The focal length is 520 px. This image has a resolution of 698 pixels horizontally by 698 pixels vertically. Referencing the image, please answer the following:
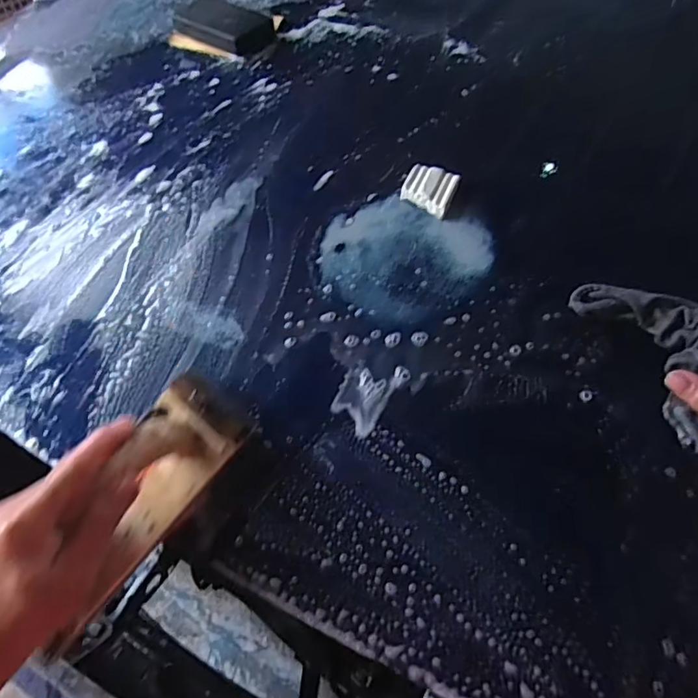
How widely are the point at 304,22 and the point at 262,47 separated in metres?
0.094

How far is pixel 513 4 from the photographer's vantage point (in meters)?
0.767

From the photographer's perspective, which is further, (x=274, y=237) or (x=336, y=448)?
(x=274, y=237)

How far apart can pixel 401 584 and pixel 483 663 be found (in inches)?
2.86

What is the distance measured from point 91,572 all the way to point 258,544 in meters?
0.113

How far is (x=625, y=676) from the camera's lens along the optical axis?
0.343 m

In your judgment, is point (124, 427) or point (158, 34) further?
point (158, 34)

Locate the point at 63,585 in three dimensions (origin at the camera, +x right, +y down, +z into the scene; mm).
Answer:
(-182, 151, 330)

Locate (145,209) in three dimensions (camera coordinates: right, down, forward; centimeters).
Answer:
(-22.2, -15.2, 56.3)

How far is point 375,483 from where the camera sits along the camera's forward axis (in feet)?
1.310

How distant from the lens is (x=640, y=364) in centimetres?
43.1

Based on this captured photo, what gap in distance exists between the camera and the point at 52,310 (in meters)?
0.508

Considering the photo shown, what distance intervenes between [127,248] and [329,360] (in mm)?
259

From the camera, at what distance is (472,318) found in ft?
1.507

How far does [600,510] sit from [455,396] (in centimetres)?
13.5

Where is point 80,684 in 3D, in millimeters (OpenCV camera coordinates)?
(-288, 360, 554)

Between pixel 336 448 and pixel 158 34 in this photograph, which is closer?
pixel 336 448

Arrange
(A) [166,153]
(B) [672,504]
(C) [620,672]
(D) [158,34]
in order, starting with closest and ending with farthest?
(C) [620,672] < (B) [672,504] < (A) [166,153] < (D) [158,34]

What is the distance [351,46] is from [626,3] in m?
0.432

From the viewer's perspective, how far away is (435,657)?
1.167 ft

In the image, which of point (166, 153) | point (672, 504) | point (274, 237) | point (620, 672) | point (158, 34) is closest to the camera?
point (620, 672)

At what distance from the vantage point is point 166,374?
18.00 inches

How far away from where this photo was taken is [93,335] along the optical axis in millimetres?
491
